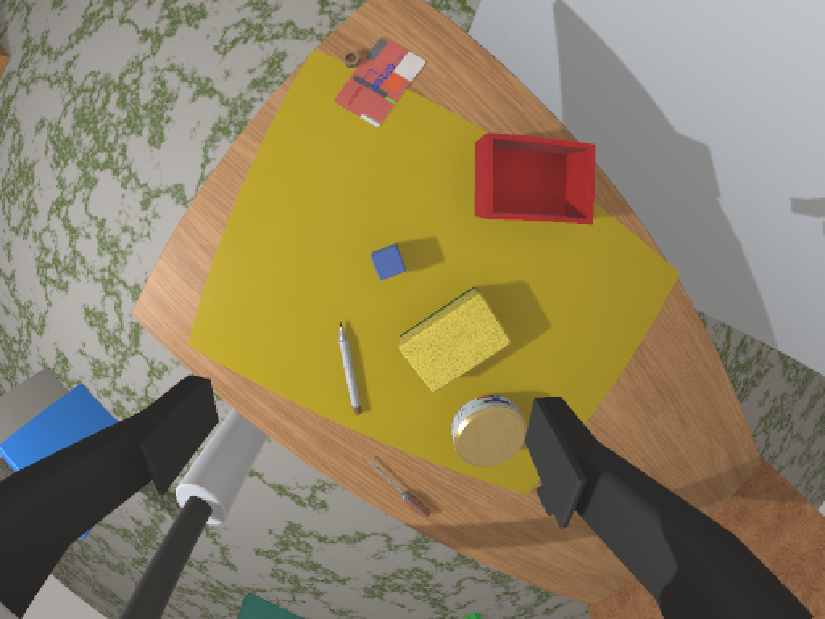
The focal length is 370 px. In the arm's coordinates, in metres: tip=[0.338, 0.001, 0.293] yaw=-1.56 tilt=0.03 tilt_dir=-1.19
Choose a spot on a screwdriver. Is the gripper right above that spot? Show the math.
Screwdriver: pixel (408, 497)
Going straight down, the gripper lands at: (393, 259)
Offset right in the image ~ 0.028 m
Offset up in the image ~ -0.308 m
Image right, in the arm's axes = (cos(yaw), sin(yaw)) = (cos(-1.56), sin(-1.56)) = (0.011, -1.000)
Image up, in the arm's axes = (-sin(yaw), cos(yaw)) = (1.000, 0.011)
Move = offset right * image right + offset up * image up = 0.028 * (0.011, -1.000) + (-0.308) * (1.000, 0.011) = (-0.308, -0.031) m
New position = tip + move = (0.338, 0.001) + (-0.308, -0.031) = (0.030, -0.030) m
Distance to move = sqrt((-0.308)**2 + (-0.031)**2) = 0.310 m
Lined up (within 0.02 m)? 0.310 >= 0.02, so no
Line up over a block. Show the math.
Block: pixel (389, 261)
Going straight down, the gripper lands at: (393, 259)
Offset right in the image ~ -0.003 m
Offset up in the image ~ -0.002 m
Image right, in the arm's axes = (cos(yaw), sin(yaw)) = (cos(-1.56), sin(-1.56)) = (0.011, -1.000)
Image up, in the arm's axes = (-sin(yaw), cos(yaw)) = (1.000, 0.011)
Move = offset right * image right + offset up * image up = -0.003 * (0.011, -1.000) + (-0.002) * (1.000, 0.011) = (-0.002, 0.003) m
New position = tip + move = (0.338, 0.001) + (-0.002, 0.003) = (0.336, 0.004) m
Distance to move = sqrt((-0.002)**2 + 0.003**2) = 0.004 m
Lined up before the move (within 0.02 m)? 0.004 < 0.02, so yes
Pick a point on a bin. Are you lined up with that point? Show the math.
Bin: pixel (534, 179)
Going straight down, the gripper lands at: (393, 259)
Offset right in the image ~ 0.138 m
Offset up in the image ~ 0.088 m
Image right, in the arm's axes = (cos(yaw), sin(yaw)) = (cos(-1.56), sin(-1.56)) = (0.011, -1.000)
Image up, in the arm's axes = (-sin(yaw), cos(yaw)) = (1.000, 0.011)
Move = offset right * image right + offset up * image up = 0.138 * (0.011, -1.000) + 0.088 * (1.000, 0.011) = (0.090, -0.137) m
New position = tip + move = (0.338, 0.001) + (0.090, -0.137) = (0.428, -0.136) m
Distance to move = sqrt(0.090**2 + (-0.137)**2) = 0.164 m
Lined up (within 0.02 m)? 0.164 >= 0.02, so no
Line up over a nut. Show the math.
Nut: pixel (352, 54)
Going straight down, the gripper lands at: (393, 259)
Offset right in the image ~ -0.050 m
Offset up in the image ~ 0.207 m
Image right, in the arm's axes = (cos(yaw), sin(yaw)) = (cos(-1.56), sin(-1.56)) = (0.011, -1.000)
Image up, in the arm's axes = (-sin(yaw), cos(yaw)) = (1.000, 0.011)
Move = offset right * image right + offset up * image up = -0.050 * (0.011, -1.000) + 0.207 * (1.000, 0.011) = (0.206, 0.052) m
New position = tip + move = (0.338, 0.001) + (0.206, 0.052) = (0.544, 0.053) m
Distance to move = sqrt(0.206**2 + 0.052**2) = 0.212 m
Lined up before the move (within 0.02 m)? 0.212 >= 0.02, so no
